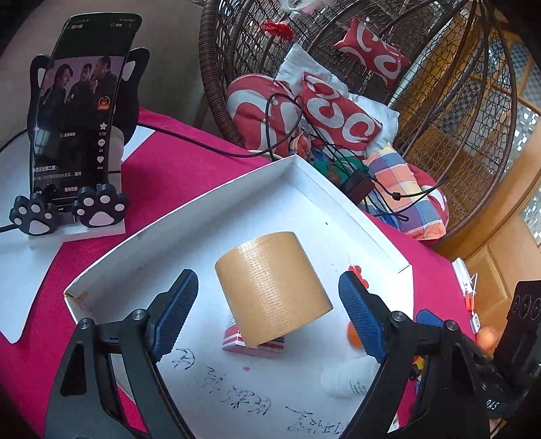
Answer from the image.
Which is farther from the spot the photo was taken from, the paw-shaped stand near (102, 207) or the tan tape roll near (274, 290)?
Answer:
the paw-shaped stand
Which is farther from the spot the photo was taken from, the white tray near (304, 189) or the red-and-white box near (263, 349)?
Answer:
the white tray
Which is farther from the spot the photo was taken from, point (244, 399) or point (176, 99)?
Answer:
point (176, 99)
Which is farther from the spot the photo was taken from, point (133, 238) or point (203, 326)?
Answer:
point (203, 326)
Which is farther from the spot the photo was taken from, point (442, 263) or point (249, 199)?
Answer:
point (442, 263)
I need the actual distance from the tan tape roll near (274, 290) to point (176, 99), not the on-screen one. Answer in metres.
Answer:
0.672 m
How far does the red-and-white box near (263, 349) sit from the paw-shaped stand near (102, 207) (metres)?
Answer:
0.143 m
